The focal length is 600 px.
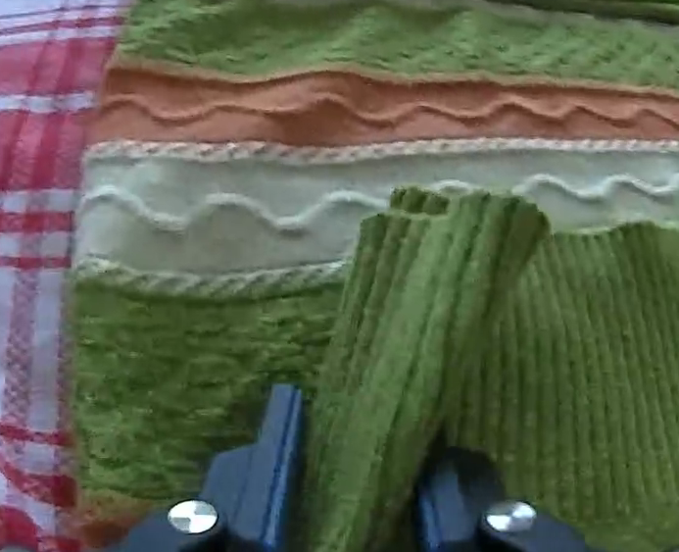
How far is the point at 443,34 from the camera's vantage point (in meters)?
0.205

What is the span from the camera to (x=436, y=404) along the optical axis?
10.4 centimetres

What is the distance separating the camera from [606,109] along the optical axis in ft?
0.632

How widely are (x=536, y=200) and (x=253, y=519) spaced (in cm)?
11.9

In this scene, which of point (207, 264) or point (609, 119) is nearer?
point (207, 264)

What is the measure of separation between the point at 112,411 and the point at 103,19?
0.498 ft

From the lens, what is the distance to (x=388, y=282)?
0.124 m

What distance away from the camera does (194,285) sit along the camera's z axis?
0.430 feet

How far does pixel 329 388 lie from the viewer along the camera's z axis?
4.70 inches

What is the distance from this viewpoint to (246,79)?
0.561 feet

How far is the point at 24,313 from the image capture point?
0.128m

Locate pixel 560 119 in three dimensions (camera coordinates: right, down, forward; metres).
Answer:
(0.074, -0.052, 0.185)

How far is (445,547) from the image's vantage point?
3.10 inches

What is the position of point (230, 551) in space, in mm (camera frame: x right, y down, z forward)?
(-15, 39, 78)

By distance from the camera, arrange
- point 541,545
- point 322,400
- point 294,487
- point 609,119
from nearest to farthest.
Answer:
1. point 541,545
2. point 294,487
3. point 322,400
4. point 609,119

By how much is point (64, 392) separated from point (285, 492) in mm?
61

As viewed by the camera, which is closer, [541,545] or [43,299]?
[541,545]

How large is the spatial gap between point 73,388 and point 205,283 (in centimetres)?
3.7

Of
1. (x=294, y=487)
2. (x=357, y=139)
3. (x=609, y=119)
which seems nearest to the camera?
(x=294, y=487)

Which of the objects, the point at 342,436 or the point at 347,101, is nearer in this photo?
the point at 342,436

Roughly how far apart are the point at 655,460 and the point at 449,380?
0.198 feet

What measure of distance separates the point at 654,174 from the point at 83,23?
0.207 metres

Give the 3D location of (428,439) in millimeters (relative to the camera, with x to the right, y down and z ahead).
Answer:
(16, 29, 102)
